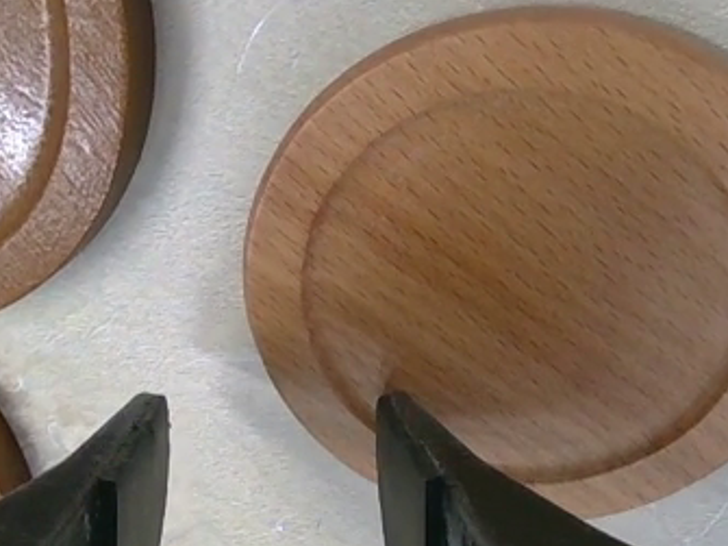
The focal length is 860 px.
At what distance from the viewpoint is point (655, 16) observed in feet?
0.408

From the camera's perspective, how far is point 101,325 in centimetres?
16.1

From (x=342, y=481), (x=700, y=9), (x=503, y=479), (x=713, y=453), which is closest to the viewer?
(x=503, y=479)

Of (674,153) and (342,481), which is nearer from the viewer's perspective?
(674,153)

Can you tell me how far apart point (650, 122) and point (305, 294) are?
0.194 feet

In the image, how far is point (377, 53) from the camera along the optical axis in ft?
0.425

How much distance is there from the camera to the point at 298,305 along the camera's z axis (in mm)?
145

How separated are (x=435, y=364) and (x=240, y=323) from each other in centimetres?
3.7

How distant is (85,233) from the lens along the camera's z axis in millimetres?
143

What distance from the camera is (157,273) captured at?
6.06 inches

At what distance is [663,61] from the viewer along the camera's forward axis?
4.66 inches

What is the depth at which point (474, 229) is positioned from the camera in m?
0.133

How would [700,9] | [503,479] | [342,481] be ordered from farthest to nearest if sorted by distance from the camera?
[342,481] → [700,9] → [503,479]

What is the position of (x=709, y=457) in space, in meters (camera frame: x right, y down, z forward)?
(0.056, 0.030, 0.144)

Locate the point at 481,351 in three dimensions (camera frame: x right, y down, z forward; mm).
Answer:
(19, 13, 143)

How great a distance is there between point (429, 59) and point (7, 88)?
0.220 ft

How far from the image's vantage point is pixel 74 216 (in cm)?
14.1

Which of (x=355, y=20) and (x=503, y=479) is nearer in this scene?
(x=503, y=479)

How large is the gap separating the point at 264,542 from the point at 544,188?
3.86 inches

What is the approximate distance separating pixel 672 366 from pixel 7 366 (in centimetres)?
12.5

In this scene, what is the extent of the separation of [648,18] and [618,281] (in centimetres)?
3.8

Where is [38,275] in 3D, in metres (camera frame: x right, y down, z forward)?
(-0.058, 0.000, 0.147)

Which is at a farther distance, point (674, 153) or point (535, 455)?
point (535, 455)
